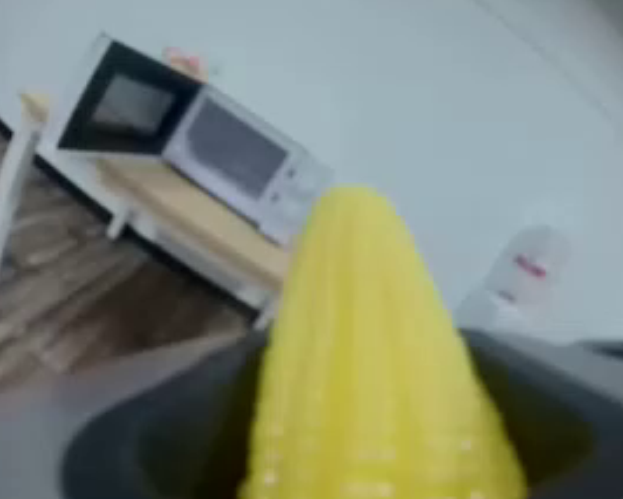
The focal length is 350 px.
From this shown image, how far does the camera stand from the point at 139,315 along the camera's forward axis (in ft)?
4.818

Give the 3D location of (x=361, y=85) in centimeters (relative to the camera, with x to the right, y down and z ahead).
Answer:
(23.1, -77.6, 154.0)

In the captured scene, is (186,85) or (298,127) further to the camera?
(298,127)

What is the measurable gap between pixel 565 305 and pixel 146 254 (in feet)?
8.111

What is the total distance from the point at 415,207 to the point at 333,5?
1095mm

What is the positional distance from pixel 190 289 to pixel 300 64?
1251 millimetres

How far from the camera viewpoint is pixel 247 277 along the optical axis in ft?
2.640

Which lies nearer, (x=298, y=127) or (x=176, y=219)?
(x=176, y=219)

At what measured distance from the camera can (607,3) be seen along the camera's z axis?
4.402ft

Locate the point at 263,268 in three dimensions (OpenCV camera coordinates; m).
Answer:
(-0.105, 0.042, 0.791)

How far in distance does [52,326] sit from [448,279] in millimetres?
1796

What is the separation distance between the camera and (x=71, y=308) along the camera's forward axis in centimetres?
126.1

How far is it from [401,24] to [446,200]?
932mm

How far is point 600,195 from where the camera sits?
1.711 metres

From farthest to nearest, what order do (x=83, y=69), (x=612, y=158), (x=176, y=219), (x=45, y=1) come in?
(x=612, y=158)
(x=45, y=1)
(x=176, y=219)
(x=83, y=69)

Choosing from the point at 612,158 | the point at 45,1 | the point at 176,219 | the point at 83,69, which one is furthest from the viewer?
the point at 612,158

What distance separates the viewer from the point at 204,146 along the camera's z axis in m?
0.896

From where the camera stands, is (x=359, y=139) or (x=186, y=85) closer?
(x=186, y=85)

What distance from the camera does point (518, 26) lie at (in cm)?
141.9

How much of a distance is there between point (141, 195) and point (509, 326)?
172.6 cm

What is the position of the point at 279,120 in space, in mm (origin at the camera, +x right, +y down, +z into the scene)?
(-161, -604, 1603)

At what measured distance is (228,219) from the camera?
88.5cm

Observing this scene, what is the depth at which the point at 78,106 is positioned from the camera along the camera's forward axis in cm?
54.9
